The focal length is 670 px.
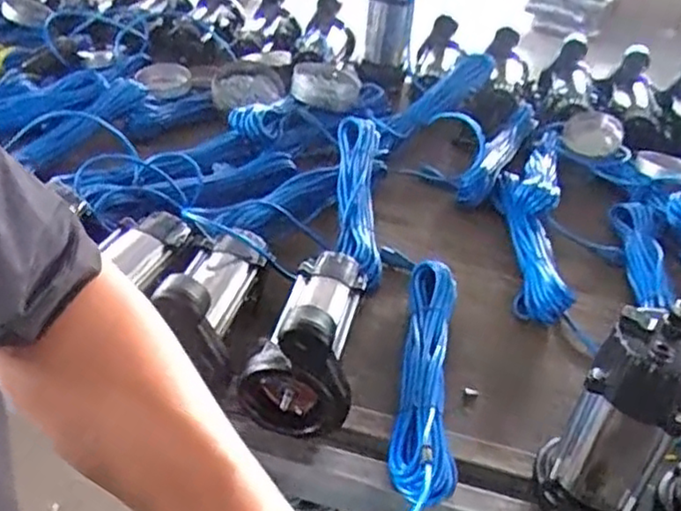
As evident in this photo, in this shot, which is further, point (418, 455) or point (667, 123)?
point (667, 123)

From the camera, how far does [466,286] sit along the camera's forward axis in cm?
104.6

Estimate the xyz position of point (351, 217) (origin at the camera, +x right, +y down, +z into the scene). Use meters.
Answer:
(0.016, -0.060, 1.046)

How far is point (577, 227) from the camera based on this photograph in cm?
120.5

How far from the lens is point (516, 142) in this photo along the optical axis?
1.306 m

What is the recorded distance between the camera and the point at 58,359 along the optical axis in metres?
0.371

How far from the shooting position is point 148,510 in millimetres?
361

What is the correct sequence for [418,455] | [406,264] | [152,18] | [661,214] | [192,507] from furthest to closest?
[152,18]
[661,214]
[406,264]
[418,455]
[192,507]

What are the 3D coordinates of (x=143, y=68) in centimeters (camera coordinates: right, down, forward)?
(-41.5, -39.4, 141.2)

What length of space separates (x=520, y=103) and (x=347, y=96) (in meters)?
0.420

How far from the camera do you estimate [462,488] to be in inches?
28.62

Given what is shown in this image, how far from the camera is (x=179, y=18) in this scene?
1613 millimetres

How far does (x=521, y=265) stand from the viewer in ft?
3.368

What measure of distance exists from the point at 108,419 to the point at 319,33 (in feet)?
4.471

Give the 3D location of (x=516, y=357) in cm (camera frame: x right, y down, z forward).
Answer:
(24.1, 13.9, 92.2)

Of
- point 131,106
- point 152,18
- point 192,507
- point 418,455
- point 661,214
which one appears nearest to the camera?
point 192,507

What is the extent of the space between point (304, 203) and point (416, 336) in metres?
0.344

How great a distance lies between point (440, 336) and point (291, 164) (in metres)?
0.447

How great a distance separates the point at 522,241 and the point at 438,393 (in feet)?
1.274

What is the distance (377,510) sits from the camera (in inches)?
28.04

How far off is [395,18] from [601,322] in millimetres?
826

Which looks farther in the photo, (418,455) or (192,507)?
(418,455)

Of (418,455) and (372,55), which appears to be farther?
(372,55)
